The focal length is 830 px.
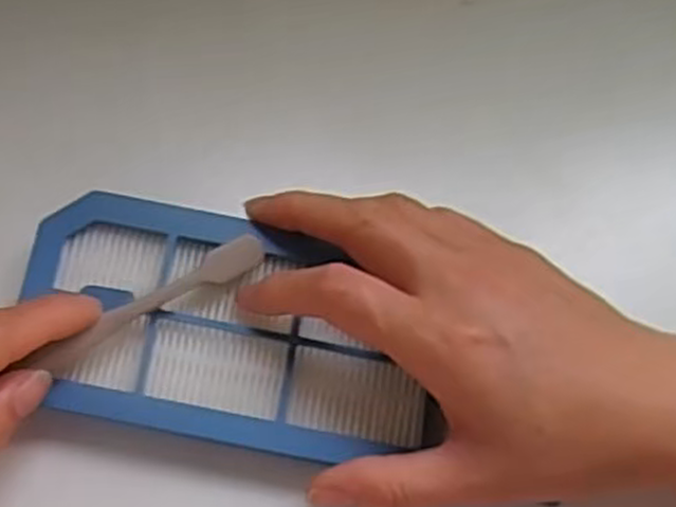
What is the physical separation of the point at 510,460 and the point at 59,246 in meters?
0.18

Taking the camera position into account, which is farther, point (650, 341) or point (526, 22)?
point (526, 22)

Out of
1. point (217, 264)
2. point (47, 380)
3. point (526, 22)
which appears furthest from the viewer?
point (526, 22)

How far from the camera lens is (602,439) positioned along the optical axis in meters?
0.27

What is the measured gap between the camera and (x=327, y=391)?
0.31m

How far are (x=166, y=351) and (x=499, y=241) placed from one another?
127 millimetres

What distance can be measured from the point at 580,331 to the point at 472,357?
0.130 feet

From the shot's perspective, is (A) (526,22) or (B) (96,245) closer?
(B) (96,245)

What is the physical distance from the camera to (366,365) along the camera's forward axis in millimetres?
315

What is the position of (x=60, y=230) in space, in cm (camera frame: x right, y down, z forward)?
(-10.7, -0.9, 31.2)

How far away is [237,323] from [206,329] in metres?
0.01

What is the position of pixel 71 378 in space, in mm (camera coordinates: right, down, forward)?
(-95, 44, 284)

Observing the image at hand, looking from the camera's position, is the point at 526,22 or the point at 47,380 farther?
the point at 526,22

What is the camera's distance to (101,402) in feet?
0.95

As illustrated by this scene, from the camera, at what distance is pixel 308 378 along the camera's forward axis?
31.1 cm

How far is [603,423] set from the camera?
275 millimetres

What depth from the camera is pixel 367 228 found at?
29.8 cm

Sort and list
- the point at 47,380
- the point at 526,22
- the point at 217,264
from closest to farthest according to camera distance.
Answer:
the point at 47,380, the point at 217,264, the point at 526,22

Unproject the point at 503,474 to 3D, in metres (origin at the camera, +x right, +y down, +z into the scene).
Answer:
(0.053, 0.073, 0.275)

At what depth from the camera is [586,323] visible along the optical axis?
11.45 inches

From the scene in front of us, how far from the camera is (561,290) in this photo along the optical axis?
300 mm

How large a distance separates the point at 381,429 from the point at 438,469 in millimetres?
30

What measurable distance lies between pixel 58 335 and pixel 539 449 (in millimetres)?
162
